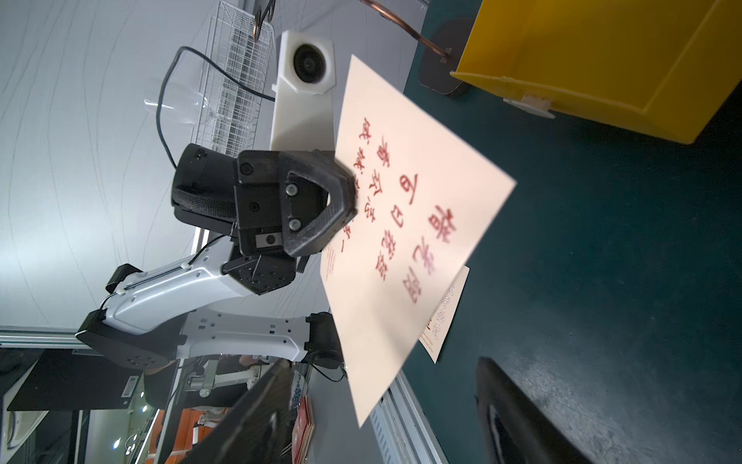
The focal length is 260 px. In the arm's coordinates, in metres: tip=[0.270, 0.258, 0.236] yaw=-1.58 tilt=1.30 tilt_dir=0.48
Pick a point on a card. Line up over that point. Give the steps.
Card: pixel (417, 241)
Where the gripper would land: (645, 392)
Offset right in the image ≈ 0.033 m, after correcting for the viewing angle (in raw pixels, the point is left of the landing spot)
Offset up in the image ≈ 0.036 m
Image right, in the arm's axes = (cos(yaw), sin(yaw)) = (cos(-1.58), sin(-1.58)) = (-0.009, -1.000)
Image up, in the arm's axes = (-sin(yaw), cos(yaw)) = (1.000, -0.009)
Move = offset right × image right + offset up × image up = 0.033 × (-0.009, -1.000) + 0.036 × (1.000, -0.009) = (0.036, -0.033) m
Target = tip + move = (0.270, 0.258) + (0.036, -0.033) = (0.306, 0.225) m
Length of the move = √(0.036² + (-0.033)²) = 0.049 m
Lined up before moving (within 0.02 m)? 0.049 ≥ 0.02, so no
